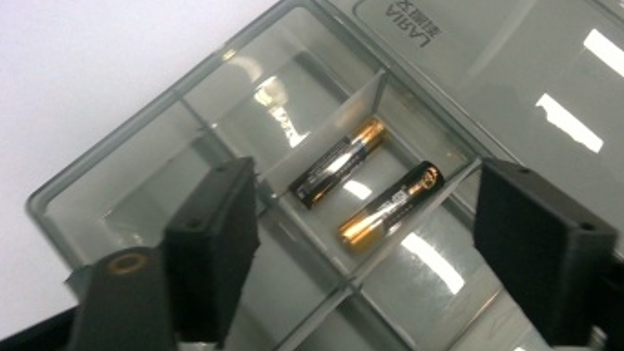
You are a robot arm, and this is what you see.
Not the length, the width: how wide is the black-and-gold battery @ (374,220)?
about 1.2 cm
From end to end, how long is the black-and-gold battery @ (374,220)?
about 4.9 cm
